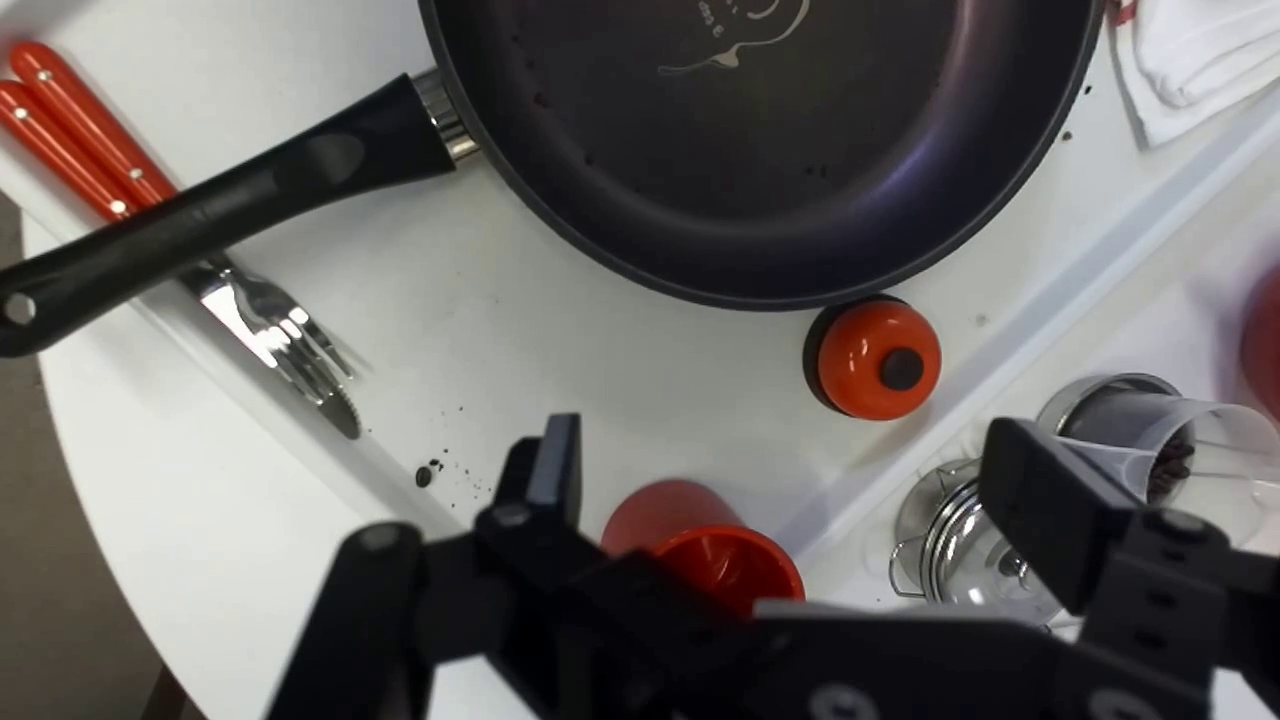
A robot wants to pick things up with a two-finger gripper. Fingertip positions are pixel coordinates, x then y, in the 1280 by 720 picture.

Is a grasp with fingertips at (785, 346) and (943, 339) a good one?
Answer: Yes

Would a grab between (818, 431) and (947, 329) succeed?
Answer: Yes

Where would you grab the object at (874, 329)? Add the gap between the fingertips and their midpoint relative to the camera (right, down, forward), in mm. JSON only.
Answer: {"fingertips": [[832, 426], [900, 282]], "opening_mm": 83, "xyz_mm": [118, -3, 386]}

